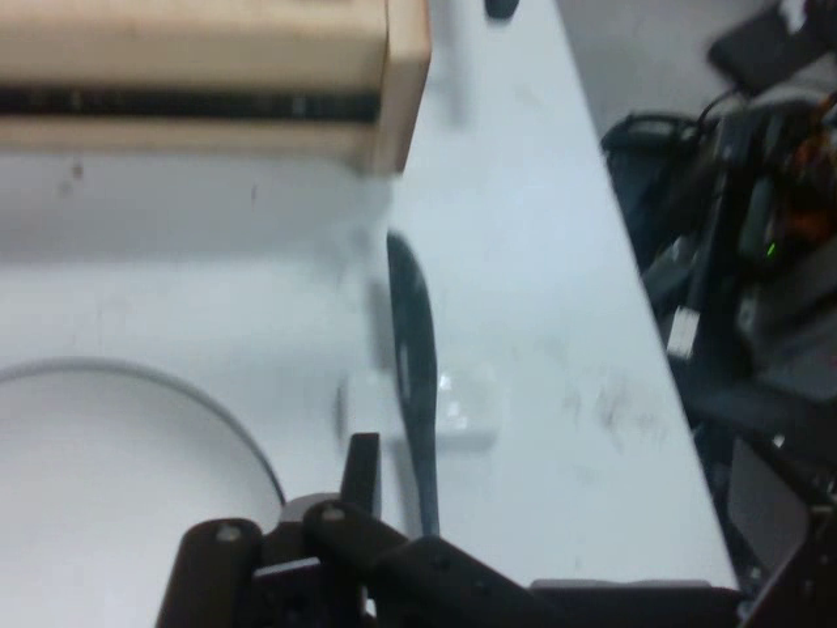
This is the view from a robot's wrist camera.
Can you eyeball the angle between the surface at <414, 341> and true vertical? 78°
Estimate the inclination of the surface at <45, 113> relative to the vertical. 6°
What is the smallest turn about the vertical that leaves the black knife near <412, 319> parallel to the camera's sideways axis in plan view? 84°
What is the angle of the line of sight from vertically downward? 22°
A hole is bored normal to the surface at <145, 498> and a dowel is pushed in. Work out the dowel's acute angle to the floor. 89°
